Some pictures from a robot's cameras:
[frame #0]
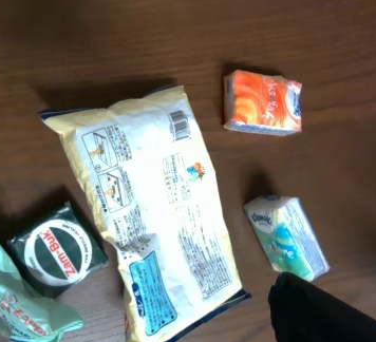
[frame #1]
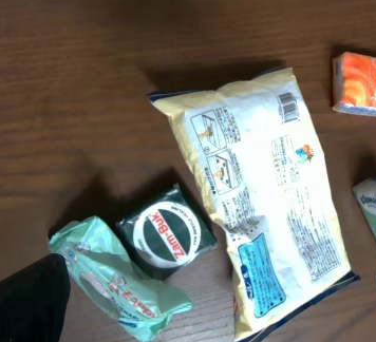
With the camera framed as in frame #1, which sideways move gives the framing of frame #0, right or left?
Right
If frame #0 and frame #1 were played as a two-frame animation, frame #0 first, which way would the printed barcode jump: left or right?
Right
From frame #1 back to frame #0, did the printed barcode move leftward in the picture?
Yes
